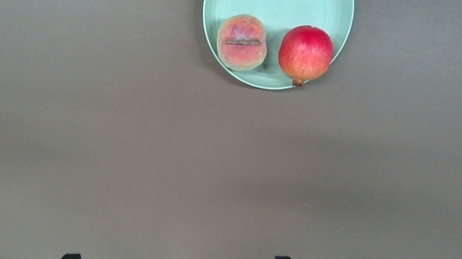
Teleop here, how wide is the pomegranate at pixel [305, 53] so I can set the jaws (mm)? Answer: 78 mm.
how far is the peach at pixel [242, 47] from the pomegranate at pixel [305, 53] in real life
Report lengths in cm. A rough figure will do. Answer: 9 cm.
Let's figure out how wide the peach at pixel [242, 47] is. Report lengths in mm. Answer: 69 mm.
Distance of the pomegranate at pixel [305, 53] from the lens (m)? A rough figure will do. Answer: 0.46 m.
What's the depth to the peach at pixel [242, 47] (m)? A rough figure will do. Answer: 0.47 m.
